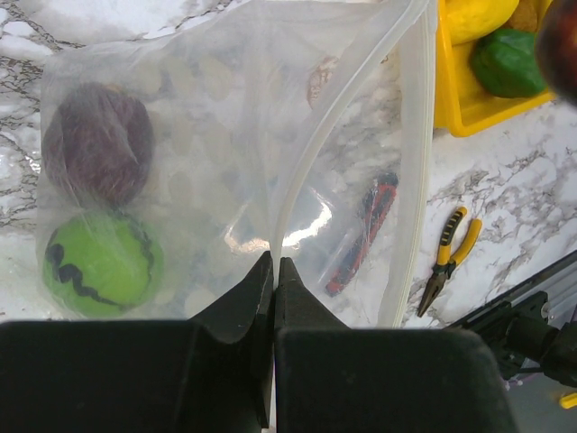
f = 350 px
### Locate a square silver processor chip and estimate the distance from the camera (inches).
The camera can't see the square silver processor chip from here.

### Is the spot at x=146, y=51 more distant from the camera than 5 inches? (Y/N)
Y.

### Depth reading at the spot at x=114, y=310? [inches]
Approx. 11.9 inches.

### So how far away from us is the green ball at x=102, y=262 in this picture? [inches]
Approx. 11.6 inches.

